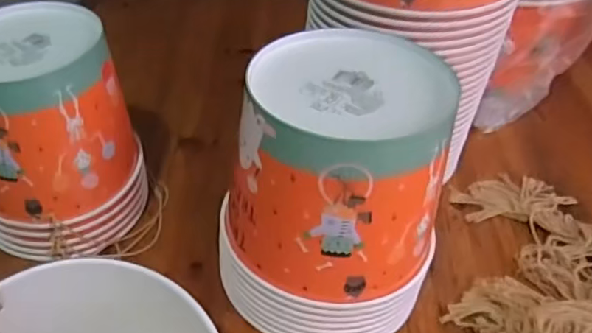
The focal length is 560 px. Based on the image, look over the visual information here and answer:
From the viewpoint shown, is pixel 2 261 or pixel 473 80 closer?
pixel 2 261

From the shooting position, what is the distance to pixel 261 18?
2.708ft

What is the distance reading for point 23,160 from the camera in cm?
40.3

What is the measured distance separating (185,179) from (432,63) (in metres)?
0.266

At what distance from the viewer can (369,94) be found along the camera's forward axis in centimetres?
38.4

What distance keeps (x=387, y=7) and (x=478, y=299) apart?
0.242m

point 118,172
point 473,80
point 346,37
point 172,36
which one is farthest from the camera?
point 172,36

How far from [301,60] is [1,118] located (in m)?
0.224

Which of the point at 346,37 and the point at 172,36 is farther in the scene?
the point at 172,36

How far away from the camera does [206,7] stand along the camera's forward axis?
84.9 centimetres

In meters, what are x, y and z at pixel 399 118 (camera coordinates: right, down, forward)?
(0.060, -0.029, 0.367)

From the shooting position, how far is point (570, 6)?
589 millimetres

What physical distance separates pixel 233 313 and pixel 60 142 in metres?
0.197

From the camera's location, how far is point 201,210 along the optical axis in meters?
0.525

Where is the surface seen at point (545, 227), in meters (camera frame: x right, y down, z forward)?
(0.211, 0.055, 0.552)

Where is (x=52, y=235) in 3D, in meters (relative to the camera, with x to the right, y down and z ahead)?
(-0.207, 0.059, 0.445)

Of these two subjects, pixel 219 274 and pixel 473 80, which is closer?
pixel 219 274

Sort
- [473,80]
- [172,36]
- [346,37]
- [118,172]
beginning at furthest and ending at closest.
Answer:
[172,36]
[473,80]
[118,172]
[346,37]

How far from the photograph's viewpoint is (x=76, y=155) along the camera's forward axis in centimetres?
42.2

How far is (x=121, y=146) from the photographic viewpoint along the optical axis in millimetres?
467

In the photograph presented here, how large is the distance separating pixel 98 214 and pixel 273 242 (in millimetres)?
171

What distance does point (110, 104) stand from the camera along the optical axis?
1.452ft

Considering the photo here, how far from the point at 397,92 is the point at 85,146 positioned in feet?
0.774
